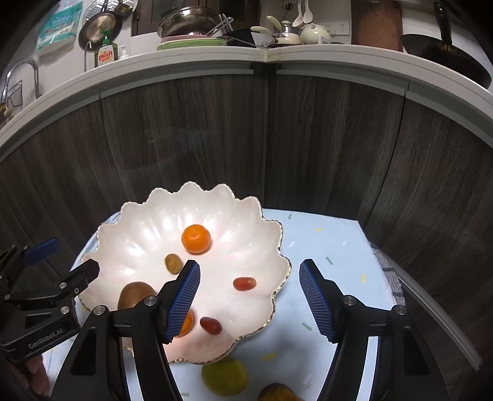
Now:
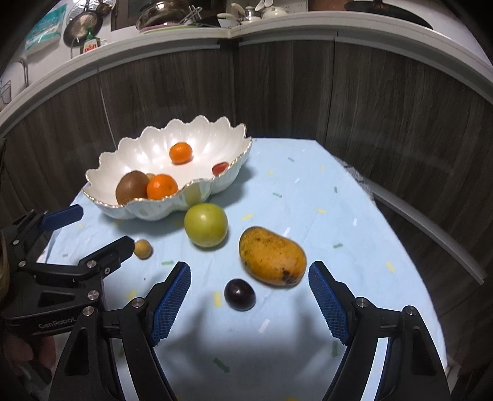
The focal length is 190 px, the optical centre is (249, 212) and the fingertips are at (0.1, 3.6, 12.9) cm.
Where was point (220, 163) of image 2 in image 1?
[245, 277]
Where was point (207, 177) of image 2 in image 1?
[228, 291]
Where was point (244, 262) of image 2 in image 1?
out of view
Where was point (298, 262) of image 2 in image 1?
out of view
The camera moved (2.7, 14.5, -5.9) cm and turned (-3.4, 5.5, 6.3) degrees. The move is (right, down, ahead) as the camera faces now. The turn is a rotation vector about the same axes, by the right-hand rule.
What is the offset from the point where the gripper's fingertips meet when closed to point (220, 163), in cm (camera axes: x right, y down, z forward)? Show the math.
In image 1: (245, 277)
Lens distortion: small
Without the rotation = (245, 277) rotated by (3.4, -5.5, -6.3) degrees = (233, 266)
Parallax in y = 266 - 163 = 103 px
Pixels from centre = 266 - 212 = 54 px
Depth = (focal length · move down - pixels from centre · move ahead) / parallax = (190 · 14.5 - 54 · (-5.9)) / 103 = (2755 - (-318.6)) / 103 = 3073.6 / 103 = 29.8 cm
Right of the camera ≈ -4.6 cm
Down from the camera ≈ -8.0 cm
From the fingertips = (right, down, depth) - fingertips = (-4.6, -8.0, 29.8) - (0.1, 3.6, 12.9) = (-4.7, -11.6, 16.9) cm
Between the fingers? no
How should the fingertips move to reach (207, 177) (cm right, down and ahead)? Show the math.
In image 1: (228, 291)
Lens distortion: small
Without the rotation = (228, 291) rotated by (3.4, -5.5, -6.3) degrees = (218, 282)
Parallax in y = 282 - 177 = 105 px
Pixels from centre = 282 - 212 = 70 px
Depth = (focal length · move down - pixels from centre · move ahead) / parallax = (190 · 14.5 - 70 · (-5.9)) / 105 = (2755 - (-413)) / 105 = 3168 / 105 = 30.2 cm
Right of the camera ≈ -6.8 cm
Down from the camera ≈ -5.8 cm
From the fingertips = (right, down, depth) - fingertips = (-6.8, -5.8, 30.2) - (0.1, 3.6, 12.9) = (-6.9, -9.4, 17.3) cm
Between the fingers? no
